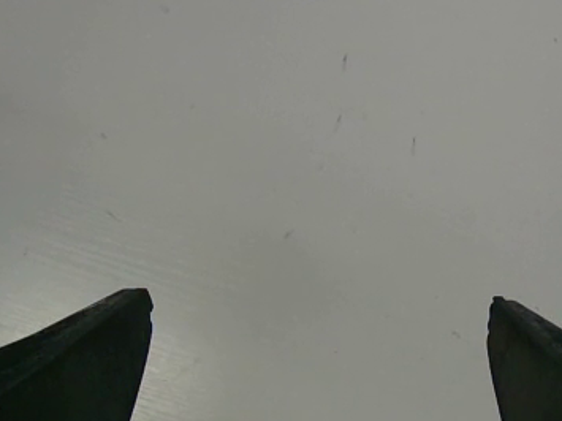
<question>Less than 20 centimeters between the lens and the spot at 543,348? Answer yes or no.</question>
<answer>Yes.</answer>
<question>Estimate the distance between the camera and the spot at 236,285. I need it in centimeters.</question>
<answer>41.6 centimeters.</answer>
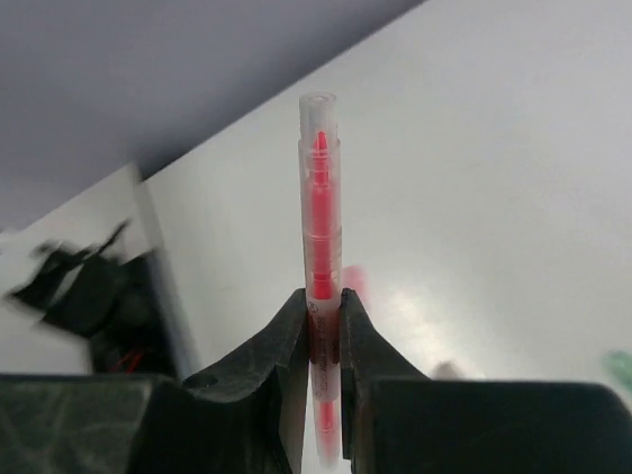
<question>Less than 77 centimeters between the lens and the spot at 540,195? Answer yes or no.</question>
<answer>Yes.</answer>
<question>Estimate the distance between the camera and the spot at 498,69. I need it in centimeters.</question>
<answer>54.9 centimeters.</answer>
